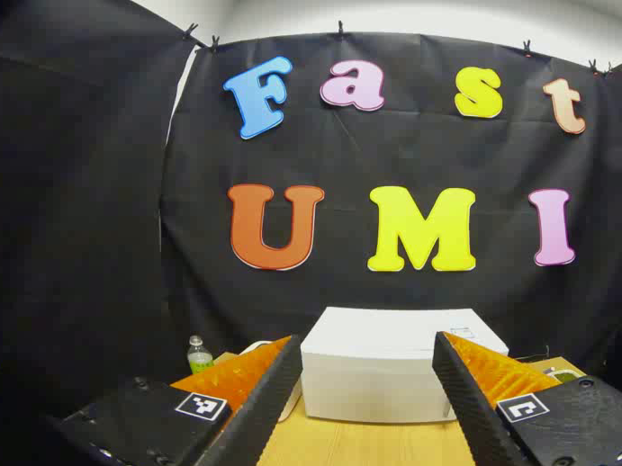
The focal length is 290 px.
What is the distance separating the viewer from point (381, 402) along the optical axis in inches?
17.95

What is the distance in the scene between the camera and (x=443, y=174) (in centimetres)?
80.7

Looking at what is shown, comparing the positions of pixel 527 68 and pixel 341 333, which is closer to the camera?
pixel 341 333

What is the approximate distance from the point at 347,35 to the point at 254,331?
1270mm

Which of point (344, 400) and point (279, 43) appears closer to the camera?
point (344, 400)

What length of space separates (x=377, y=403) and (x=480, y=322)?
0.333 metres

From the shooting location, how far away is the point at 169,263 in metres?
0.942

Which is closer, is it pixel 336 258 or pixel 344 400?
pixel 344 400

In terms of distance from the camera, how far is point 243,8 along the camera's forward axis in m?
1.032

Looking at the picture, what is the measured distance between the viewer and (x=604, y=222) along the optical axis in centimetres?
61.1

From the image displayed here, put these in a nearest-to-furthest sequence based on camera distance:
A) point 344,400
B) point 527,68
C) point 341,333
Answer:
point 344,400
point 341,333
point 527,68

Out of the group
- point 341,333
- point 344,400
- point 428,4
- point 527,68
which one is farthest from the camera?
point 428,4

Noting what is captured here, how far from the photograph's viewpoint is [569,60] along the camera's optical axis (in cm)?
63.4

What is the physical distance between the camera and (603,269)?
612 millimetres

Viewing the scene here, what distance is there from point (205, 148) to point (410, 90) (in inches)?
29.40

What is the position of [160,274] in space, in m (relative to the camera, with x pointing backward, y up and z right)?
(-0.929, -0.175, -0.547)

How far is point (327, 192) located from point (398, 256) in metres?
0.311

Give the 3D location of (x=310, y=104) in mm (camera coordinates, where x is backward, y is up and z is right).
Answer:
(-894, 491, -21)

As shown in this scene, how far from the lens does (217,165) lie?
926mm

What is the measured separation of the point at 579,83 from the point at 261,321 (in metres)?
1.609

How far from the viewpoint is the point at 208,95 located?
94.5 centimetres

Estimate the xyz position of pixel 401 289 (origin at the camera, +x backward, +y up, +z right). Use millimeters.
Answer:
(-838, -201, 272)

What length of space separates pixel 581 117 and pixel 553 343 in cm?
99.1
